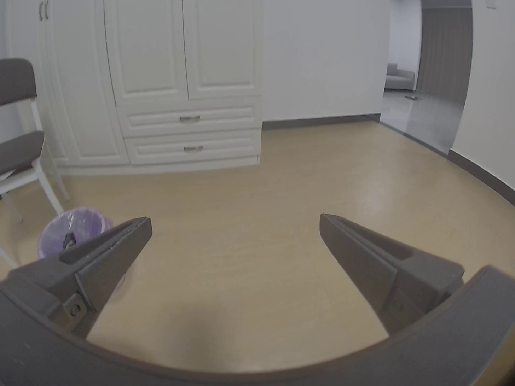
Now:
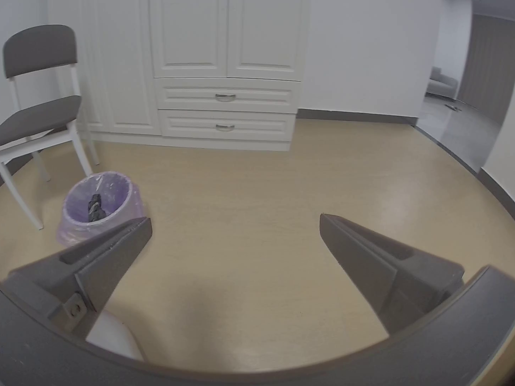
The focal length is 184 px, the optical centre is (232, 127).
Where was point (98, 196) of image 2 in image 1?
[71, 235]
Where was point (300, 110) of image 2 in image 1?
[265, 123]
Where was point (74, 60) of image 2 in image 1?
[34, 94]
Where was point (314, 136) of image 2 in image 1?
[282, 146]
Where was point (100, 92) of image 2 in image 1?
[63, 125]
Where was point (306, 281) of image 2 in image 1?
[295, 289]
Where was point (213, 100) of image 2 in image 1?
[178, 124]
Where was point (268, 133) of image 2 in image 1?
[236, 149]
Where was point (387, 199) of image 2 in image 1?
[362, 196]
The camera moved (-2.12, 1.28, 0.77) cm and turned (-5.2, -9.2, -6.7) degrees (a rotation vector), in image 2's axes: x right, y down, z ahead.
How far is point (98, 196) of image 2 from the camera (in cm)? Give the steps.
In image 1: (71, 235)
Lens distortion: too large to triangulate
Depth by eye ≈ 44.1 cm
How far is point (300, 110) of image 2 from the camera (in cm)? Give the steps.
In image 1: (265, 123)
Lens distortion: small
With the camera's turn undone = (265, 123) rotated by (5.2, 9.2, 6.7) degrees = (298, 112)
Disparity in x = 298 - 300 = -2 px, too small to triangulate
Depth by eye ≈ 157.1 cm
